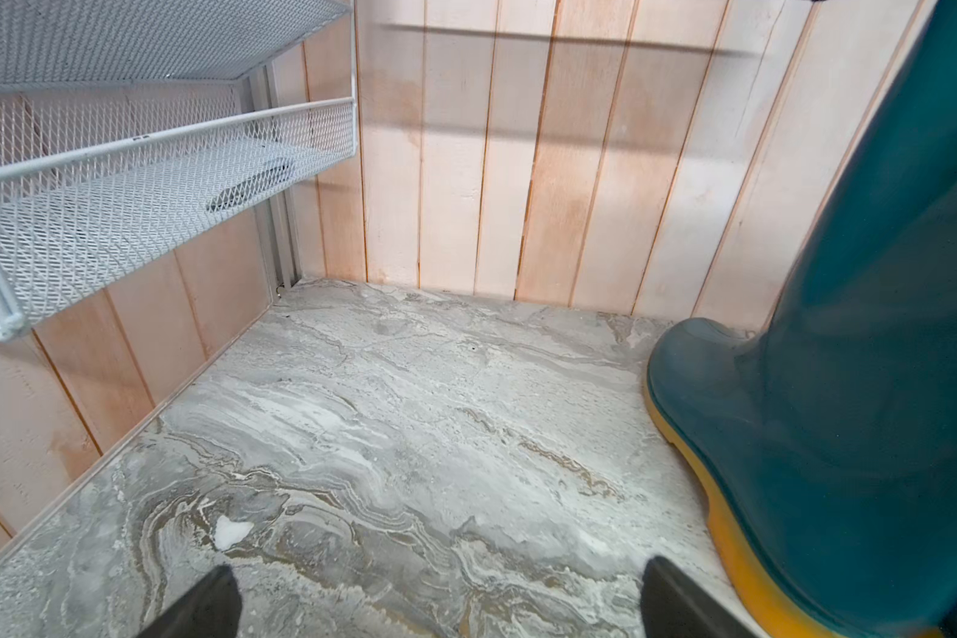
Operator: Need depth of the outermost teal boot at pixel column 878, row 350 from the camera.
Robot: 156 mm.
Operator: Estimate the left/right move needed to align the gripper with the outermost teal boot at pixel column 878, row 350.
Robot: Right by 167 mm.
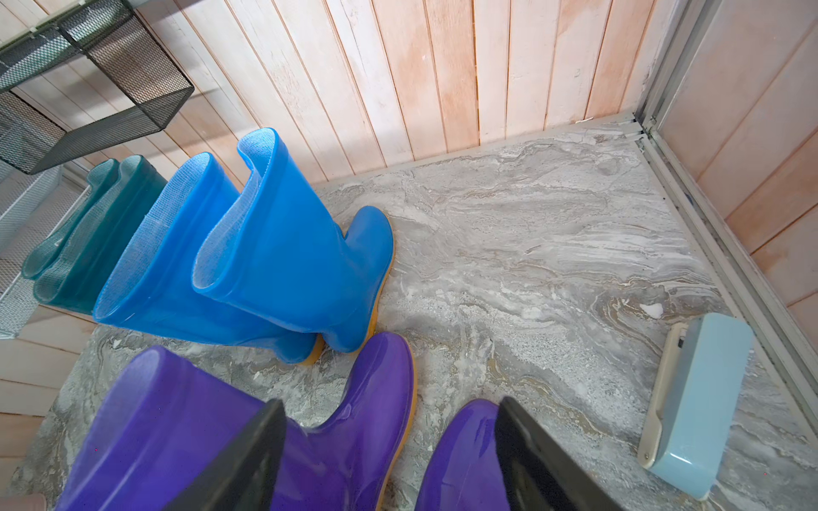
Operator: Need depth of the blue-grey case at pixel column 695, row 407 from the camera.
Robot: 247 mm.
Operator: Estimate the left/right move needed to align the gripper with the blue-grey case at pixel column 695, row 407.
Robot: Right by 261 mm.
